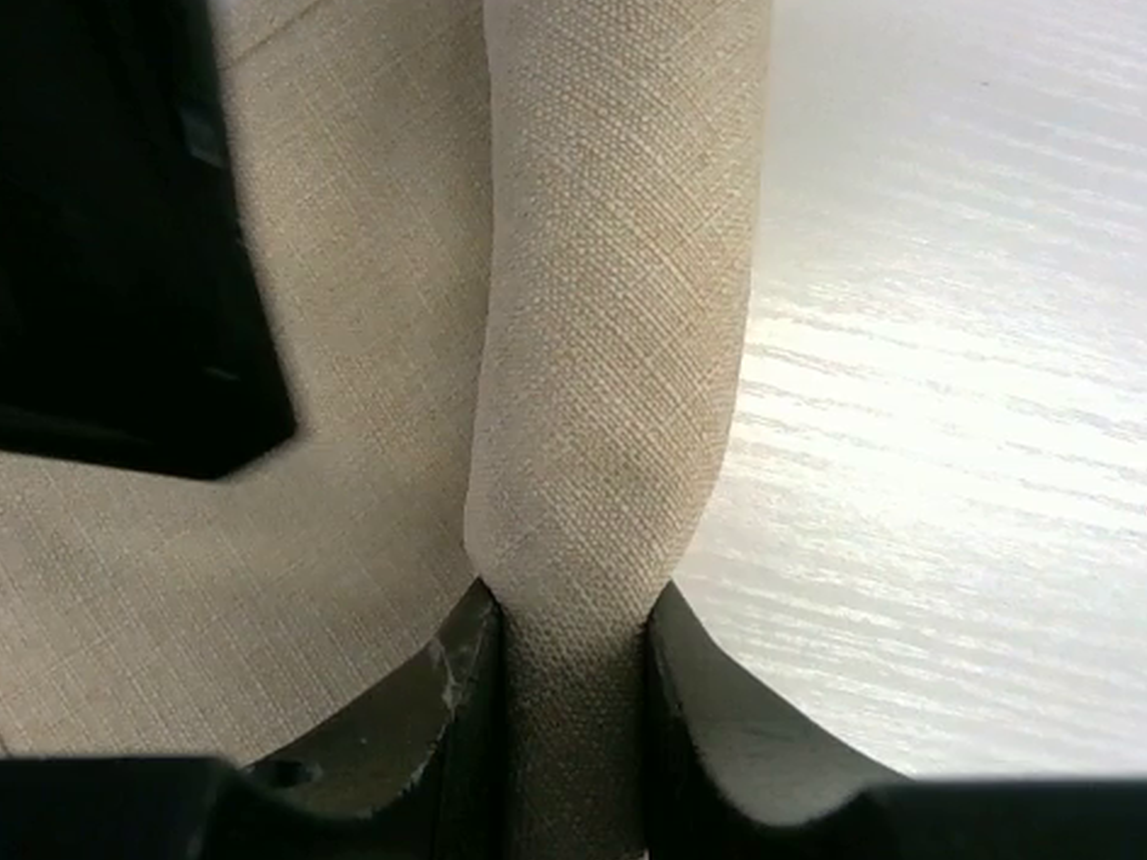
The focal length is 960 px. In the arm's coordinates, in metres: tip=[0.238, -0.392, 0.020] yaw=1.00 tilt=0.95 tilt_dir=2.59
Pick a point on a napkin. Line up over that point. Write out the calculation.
Napkin: at (616, 253)
Where the gripper would land: (569, 594)
Gap right in the image ≈ 0.007 m
Gap up in the image ≈ 0.048 m
Image right, in the arm's axes = (cos(yaw), sin(yaw)) = (cos(1.00), sin(1.00)) = (0.540, 0.841)
Image up, in the arm's axes = (-sin(yaw), cos(yaw)) = (-0.841, 0.540)
Move = gap right · image right + gap up · image up = 0.007 · (0.540, 0.841) + 0.048 · (-0.841, 0.540) = (-0.037, 0.032) m
Goal = tip + move = (0.238, -0.392) + (-0.037, 0.032) = (0.201, -0.360) m
Length of the move = √((-0.037)² + 0.032²) = 0.049 m
Lined up to begin with (within 0.02 m)? 0.049 ≥ 0.02, so no
